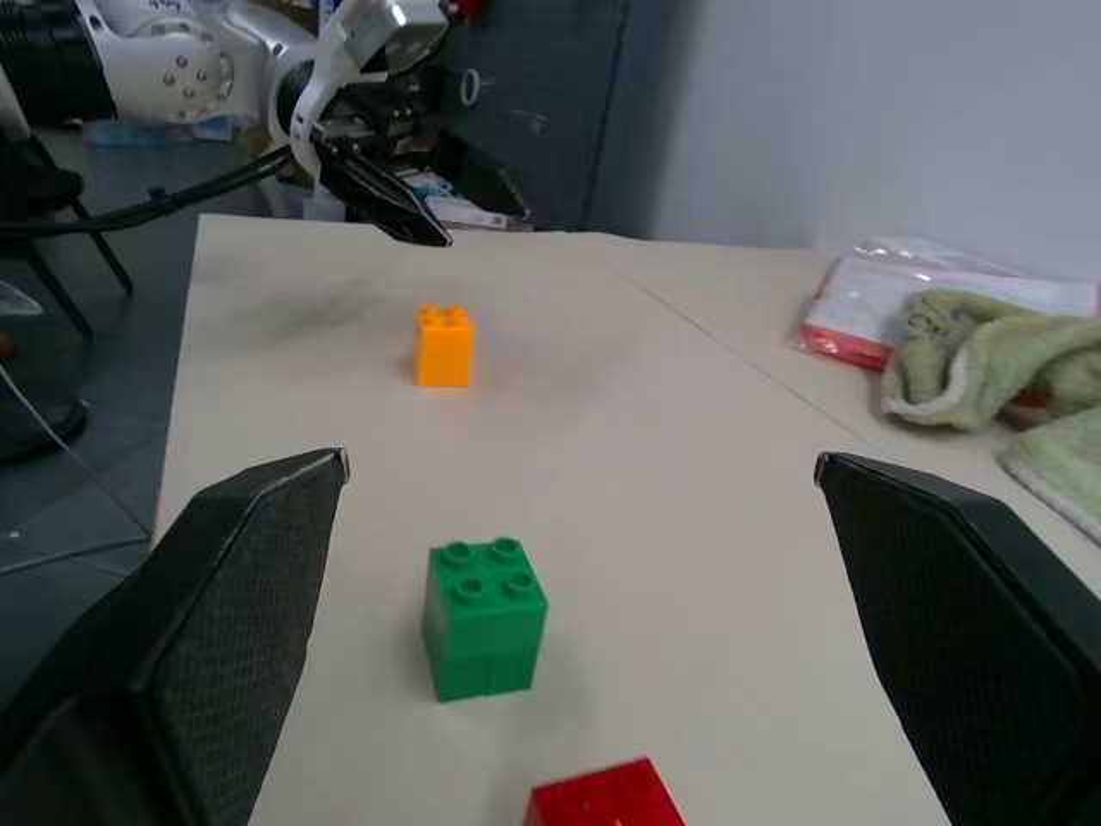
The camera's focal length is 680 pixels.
how long is the thing, the orange cube at (446, 345)
I need it in centimeters. Number only. -> 4.6
For a 1.3 cm opening, is the orange cube at (446, 345) narrow enough? -> No
Which lies at a shorter distance from the camera: the green cube at (485, 618) or the orange cube at (446, 345)? -> green cube
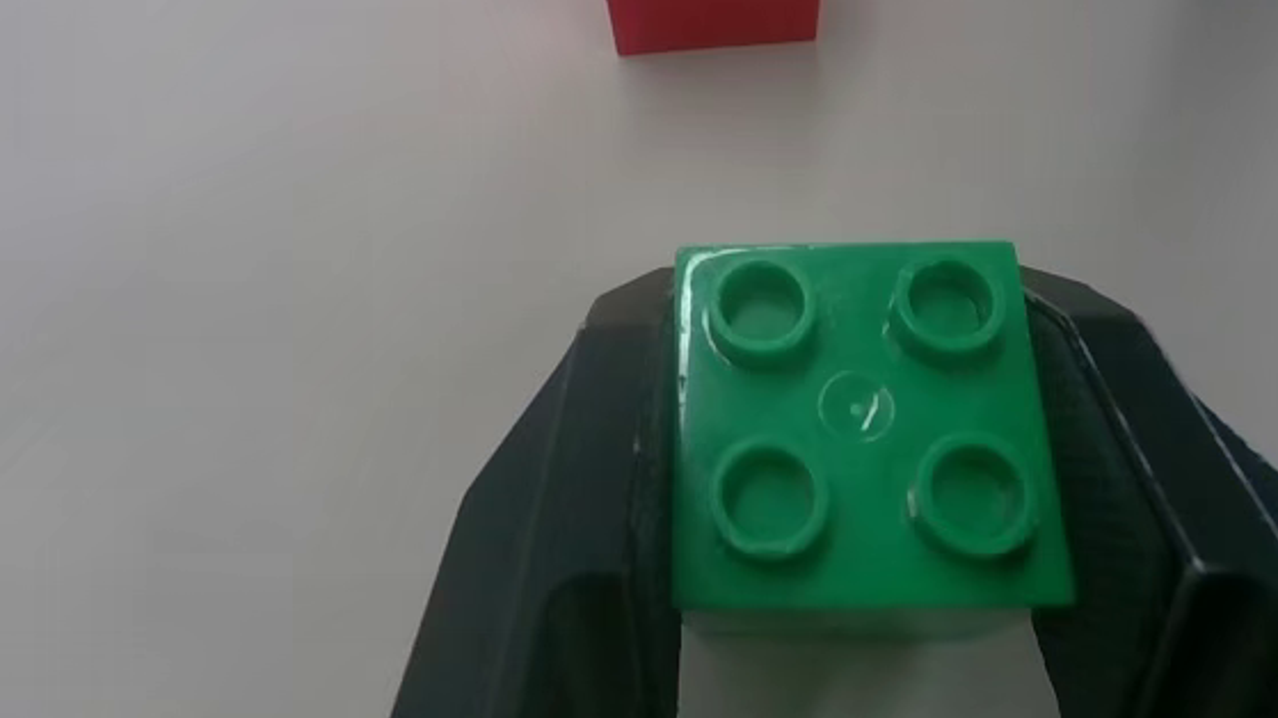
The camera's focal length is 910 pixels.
For a 4.5 cm opening, is the green cube at (865, 437) narrow enough? -> Yes
